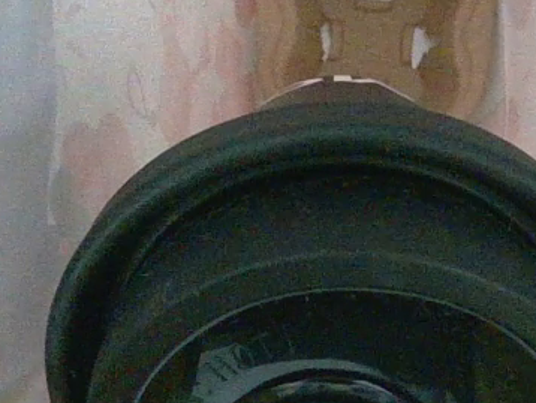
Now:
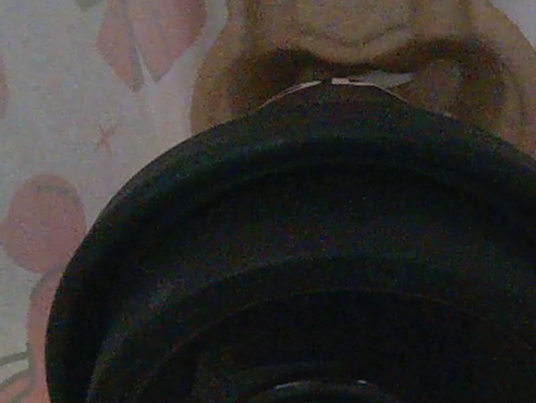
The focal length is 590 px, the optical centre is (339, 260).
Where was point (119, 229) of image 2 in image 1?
on the gripper
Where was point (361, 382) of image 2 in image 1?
moved
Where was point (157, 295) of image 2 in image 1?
on the gripper
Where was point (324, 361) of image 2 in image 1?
moved
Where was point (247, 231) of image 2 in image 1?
on the gripper
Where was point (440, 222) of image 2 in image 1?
on the gripper
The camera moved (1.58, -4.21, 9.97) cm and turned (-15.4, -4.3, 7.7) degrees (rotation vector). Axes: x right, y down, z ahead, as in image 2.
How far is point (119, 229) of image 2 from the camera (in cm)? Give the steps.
In image 1: it moves with the camera, so can't triangulate
Estimated depth ~ 7.5 cm
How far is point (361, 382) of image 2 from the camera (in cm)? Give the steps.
In image 1: it moved, so can't triangulate
Estimated depth ~ 7.1 cm
